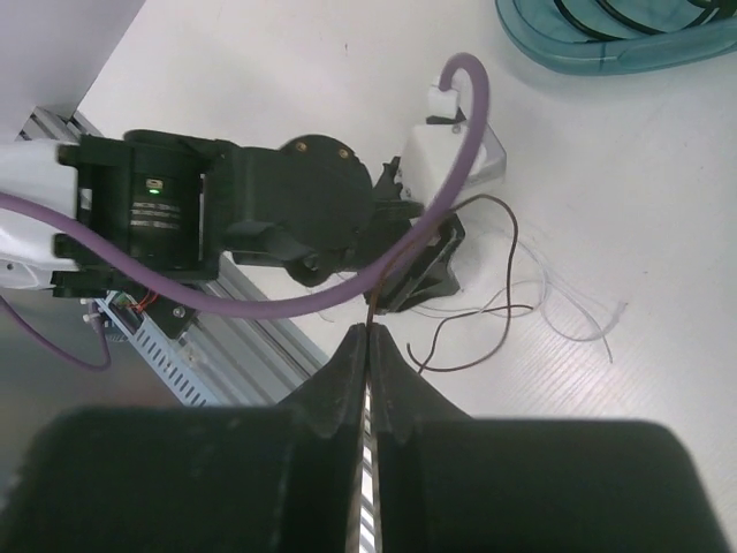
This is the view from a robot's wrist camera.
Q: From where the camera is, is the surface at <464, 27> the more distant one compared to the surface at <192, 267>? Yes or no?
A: yes
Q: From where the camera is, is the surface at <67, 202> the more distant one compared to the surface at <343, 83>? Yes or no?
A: no
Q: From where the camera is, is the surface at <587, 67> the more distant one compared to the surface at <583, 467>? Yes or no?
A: yes
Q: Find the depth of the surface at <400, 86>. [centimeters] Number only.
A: 47.5
